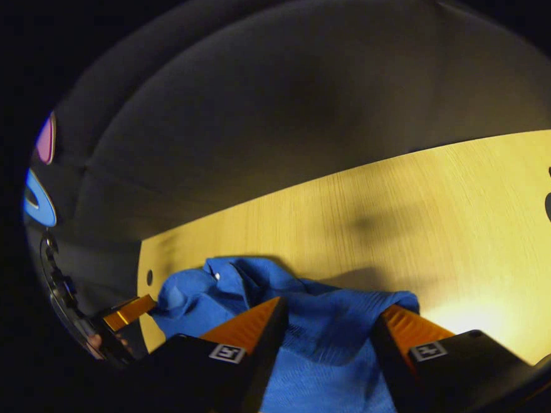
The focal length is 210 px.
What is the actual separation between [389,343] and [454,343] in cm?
3.5

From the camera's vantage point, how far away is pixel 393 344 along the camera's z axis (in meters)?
0.063

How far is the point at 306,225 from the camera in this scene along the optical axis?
0.837ft

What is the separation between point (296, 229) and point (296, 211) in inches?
1.19

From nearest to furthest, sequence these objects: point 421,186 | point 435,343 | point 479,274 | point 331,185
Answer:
point 435,343, point 479,274, point 421,186, point 331,185

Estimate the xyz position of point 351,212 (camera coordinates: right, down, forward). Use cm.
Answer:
(9.1, 0.8, 22.7)

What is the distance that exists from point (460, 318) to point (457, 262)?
0.232 ft

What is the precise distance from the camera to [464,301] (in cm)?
10.9

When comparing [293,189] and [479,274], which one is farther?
[293,189]

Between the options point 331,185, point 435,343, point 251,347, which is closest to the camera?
point 435,343

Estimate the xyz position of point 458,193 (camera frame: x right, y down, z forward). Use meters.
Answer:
(0.203, -0.021, 0.156)

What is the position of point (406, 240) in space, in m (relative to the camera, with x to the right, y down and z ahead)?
(0.134, 0.039, 0.173)

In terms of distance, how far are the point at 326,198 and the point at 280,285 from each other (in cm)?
13.8

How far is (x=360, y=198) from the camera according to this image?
228mm

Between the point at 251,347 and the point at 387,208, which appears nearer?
the point at 251,347

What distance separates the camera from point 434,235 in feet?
0.511

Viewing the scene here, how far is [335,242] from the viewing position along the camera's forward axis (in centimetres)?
22.2

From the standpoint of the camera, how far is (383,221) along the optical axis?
0.650ft

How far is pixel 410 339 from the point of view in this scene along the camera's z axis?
62 mm

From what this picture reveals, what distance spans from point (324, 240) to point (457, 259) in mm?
156

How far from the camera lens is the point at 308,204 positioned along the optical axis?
10.57 inches

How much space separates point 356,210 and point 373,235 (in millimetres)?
43

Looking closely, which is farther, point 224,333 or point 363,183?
point 363,183
